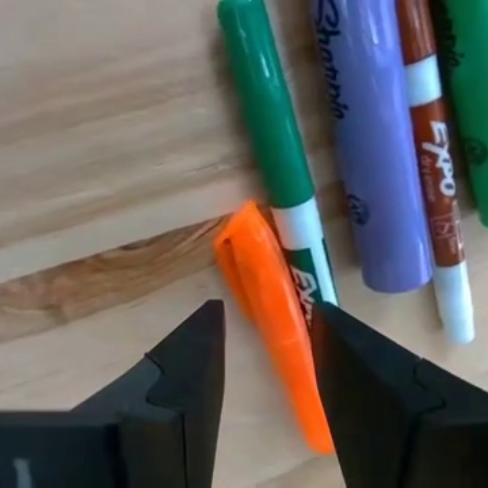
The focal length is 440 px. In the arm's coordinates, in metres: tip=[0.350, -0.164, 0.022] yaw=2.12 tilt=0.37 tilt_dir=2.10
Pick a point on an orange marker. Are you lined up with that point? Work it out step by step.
Orange marker: at (259, 277)
Spot straight below the gripper: (257, 305)
Gap right in the image ≈ 0.000 m
Gap up in the image ≈ 0.008 m
Image right, in the arm's axes = (cos(yaw), sin(yaw)) = (cos(2.12), sin(2.12)) = (-0.522, 0.853)
Image up, in the arm's axes = (-sin(yaw), cos(yaw)) = (-0.853, -0.522)
Move = gap right × image right + gap up × image up = 0.000 × (-0.522, 0.853) + 0.008 × (-0.853, -0.522) = (-0.007, -0.004) m
Target = tip + move = (0.350, -0.164) + (-0.007, -0.004) = (0.343, -0.168) m
Distance to move = √((-0.007)² + (-0.004)²) = 0.008 m
Lined up (within 0.02 m)? 0.008 < 0.02, so yes
